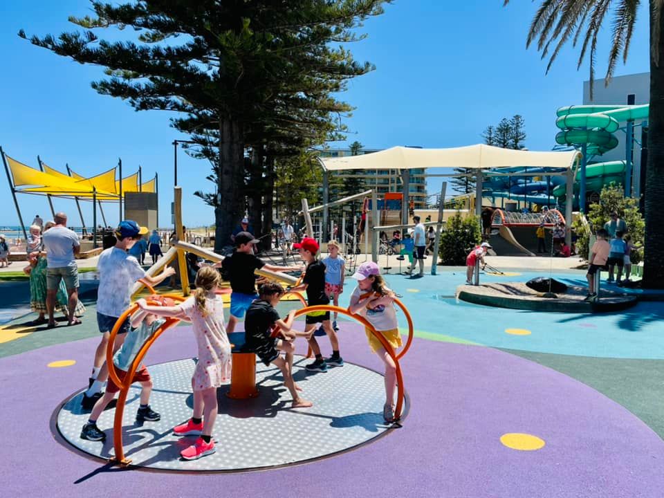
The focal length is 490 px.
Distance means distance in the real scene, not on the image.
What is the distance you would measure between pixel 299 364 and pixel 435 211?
38.6 meters

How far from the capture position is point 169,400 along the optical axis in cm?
493

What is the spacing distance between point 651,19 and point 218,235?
13588 mm

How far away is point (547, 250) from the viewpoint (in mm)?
26156

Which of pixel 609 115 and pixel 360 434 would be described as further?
pixel 609 115

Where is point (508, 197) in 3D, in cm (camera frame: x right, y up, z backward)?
(1932, 565, -5400)

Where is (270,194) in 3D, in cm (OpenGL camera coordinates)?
(-309, 271, -2455)

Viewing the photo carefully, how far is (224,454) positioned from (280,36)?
15.2 meters

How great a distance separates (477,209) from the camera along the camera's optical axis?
85.5 feet

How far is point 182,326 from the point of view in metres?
8.61

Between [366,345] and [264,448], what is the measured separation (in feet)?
11.6

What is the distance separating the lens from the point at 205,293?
12.5 feet

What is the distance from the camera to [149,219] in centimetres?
2123

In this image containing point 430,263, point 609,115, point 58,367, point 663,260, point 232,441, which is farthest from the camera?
point 609,115

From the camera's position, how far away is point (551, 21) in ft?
46.1

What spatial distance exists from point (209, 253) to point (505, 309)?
6.61 meters

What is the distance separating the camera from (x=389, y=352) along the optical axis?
4.37 meters

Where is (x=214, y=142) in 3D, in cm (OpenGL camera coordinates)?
(-582, 524, -2427)

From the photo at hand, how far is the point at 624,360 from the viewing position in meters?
6.41

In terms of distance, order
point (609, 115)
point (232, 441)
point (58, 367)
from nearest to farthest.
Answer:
point (232, 441) → point (58, 367) → point (609, 115)

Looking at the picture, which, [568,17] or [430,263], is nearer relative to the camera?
[568,17]

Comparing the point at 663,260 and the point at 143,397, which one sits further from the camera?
the point at 663,260

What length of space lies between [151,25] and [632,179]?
131 feet
